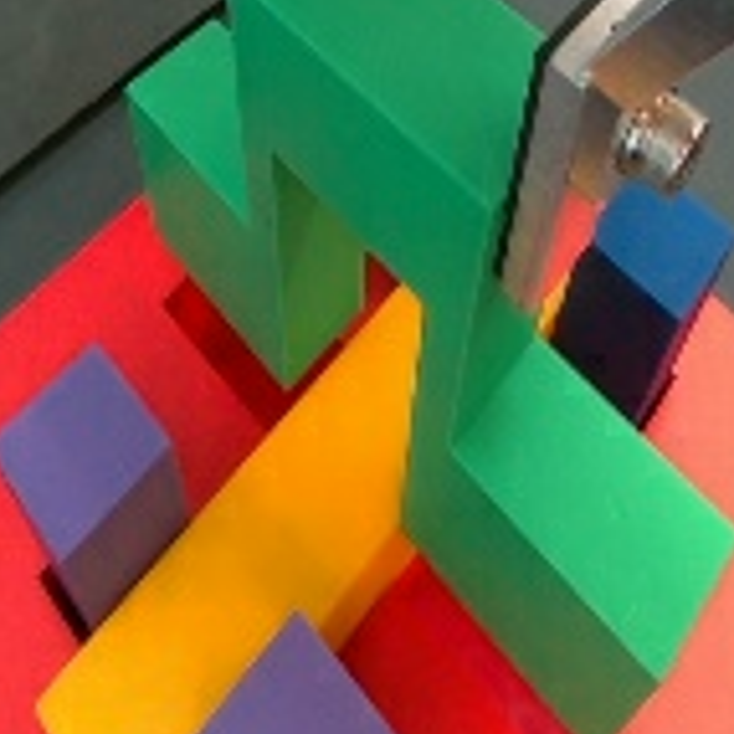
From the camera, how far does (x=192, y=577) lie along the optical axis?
0.645 feet

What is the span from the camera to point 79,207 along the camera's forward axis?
34.6cm

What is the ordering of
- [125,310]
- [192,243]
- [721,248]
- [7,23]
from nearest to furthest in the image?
[721,248] → [192,243] → [125,310] → [7,23]

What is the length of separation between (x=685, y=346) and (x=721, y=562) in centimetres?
11.0

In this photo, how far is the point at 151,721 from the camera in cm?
18.3

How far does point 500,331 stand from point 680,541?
0.049 meters

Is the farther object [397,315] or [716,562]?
[397,315]

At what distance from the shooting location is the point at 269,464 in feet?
0.688

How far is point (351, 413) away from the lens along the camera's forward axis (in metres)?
0.217

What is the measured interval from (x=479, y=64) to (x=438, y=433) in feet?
0.200

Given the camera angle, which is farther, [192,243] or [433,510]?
[192,243]

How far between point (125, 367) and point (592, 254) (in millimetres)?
143

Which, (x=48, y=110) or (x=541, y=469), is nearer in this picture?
(x=541, y=469)

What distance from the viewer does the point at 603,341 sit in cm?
22.4

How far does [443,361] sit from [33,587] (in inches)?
5.29

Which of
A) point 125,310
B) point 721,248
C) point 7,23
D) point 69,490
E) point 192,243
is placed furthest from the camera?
point 7,23

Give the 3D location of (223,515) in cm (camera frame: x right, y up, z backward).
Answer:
(-3.6, -2.8, -20.3)

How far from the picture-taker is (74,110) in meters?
0.359

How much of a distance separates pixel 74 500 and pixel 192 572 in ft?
0.113

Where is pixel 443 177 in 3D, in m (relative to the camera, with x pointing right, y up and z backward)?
(0.012, 0.023, -0.126)

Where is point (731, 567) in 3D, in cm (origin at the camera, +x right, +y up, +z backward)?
(10.3, -4.2, -23.5)

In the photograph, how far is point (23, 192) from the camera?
0.348 m

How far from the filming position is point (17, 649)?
215 millimetres
